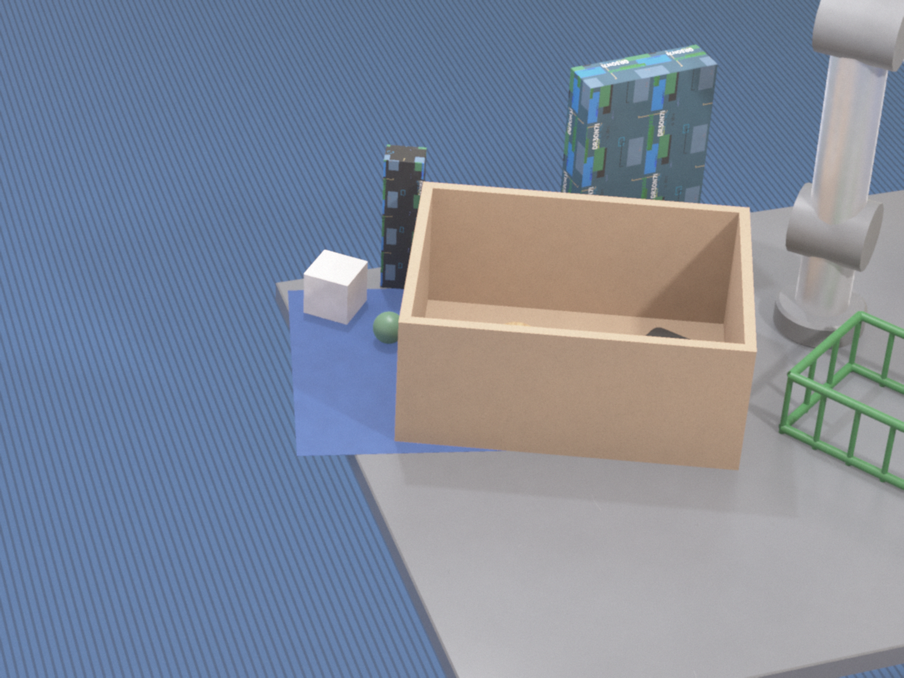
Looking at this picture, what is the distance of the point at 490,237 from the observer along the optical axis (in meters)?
2.746

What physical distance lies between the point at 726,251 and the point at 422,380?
1.485 ft

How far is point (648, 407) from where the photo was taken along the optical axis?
2.519 meters

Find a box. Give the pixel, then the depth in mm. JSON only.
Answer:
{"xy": [639, 126], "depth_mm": 2756}

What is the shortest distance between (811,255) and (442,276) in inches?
18.06

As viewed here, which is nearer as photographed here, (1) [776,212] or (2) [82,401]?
(1) [776,212]

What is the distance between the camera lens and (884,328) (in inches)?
104.67

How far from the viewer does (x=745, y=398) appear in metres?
2.501

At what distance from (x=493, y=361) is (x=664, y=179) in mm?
455

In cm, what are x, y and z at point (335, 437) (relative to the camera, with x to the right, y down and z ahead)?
(-13.5, 11.4, 258.0)

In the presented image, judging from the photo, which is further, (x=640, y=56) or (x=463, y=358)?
(x=640, y=56)

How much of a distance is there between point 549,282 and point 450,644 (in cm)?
62.2

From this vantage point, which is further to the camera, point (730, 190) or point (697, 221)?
point (730, 190)

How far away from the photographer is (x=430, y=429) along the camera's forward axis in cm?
256.4

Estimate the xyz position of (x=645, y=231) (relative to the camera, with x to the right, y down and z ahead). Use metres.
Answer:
(0.238, -0.132, 2.722)

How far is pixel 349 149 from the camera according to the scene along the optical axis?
462.6cm

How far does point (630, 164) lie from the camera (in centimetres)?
278.5

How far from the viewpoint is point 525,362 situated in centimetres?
249.7
